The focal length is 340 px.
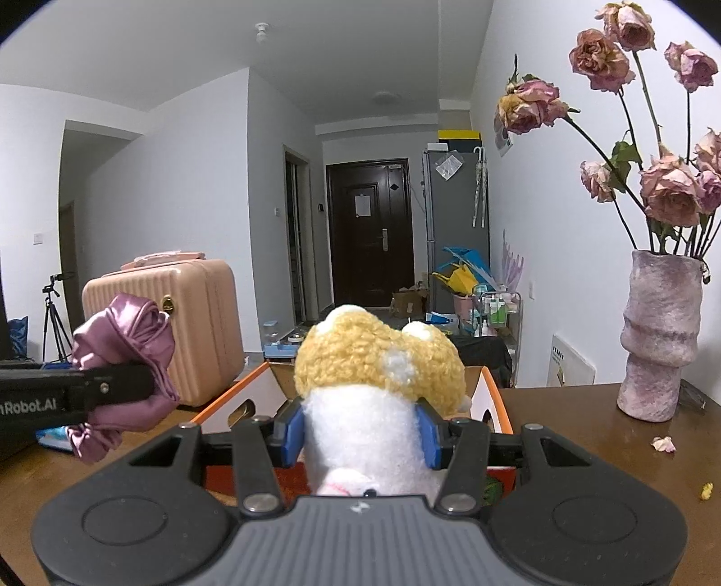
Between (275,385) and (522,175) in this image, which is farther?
(522,175)

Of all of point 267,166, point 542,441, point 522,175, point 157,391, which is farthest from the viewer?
point 267,166

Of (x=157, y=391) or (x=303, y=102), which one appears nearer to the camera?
(x=157, y=391)

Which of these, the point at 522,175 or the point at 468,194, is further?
the point at 468,194

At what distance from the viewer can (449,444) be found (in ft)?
0.32

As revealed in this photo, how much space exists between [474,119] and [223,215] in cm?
257.0

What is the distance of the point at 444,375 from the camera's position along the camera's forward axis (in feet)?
0.49

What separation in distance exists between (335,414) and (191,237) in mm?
3114

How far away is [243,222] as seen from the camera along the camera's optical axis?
259.6cm

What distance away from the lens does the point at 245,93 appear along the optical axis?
2288 millimetres

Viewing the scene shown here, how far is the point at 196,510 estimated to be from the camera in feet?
0.16

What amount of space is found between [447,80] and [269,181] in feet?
6.64

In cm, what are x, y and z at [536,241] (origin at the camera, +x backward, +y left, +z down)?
(-148.4, -87.9, -42.2)

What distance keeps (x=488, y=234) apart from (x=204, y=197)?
8.257 feet

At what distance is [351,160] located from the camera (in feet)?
14.26

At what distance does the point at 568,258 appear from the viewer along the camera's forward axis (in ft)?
3.70

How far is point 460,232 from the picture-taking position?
2757 millimetres

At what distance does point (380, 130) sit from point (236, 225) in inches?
107.81

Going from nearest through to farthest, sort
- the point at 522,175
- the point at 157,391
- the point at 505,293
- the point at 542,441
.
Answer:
1. the point at 542,441
2. the point at 157,391
3. the point at 522,175
4. the point at 505,293

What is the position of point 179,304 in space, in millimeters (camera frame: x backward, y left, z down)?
(-439, 265, -31)

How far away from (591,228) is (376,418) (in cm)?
114.3

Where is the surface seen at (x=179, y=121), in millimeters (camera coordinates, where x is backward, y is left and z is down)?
(-2438, 1758, -1967)

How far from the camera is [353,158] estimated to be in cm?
433.7
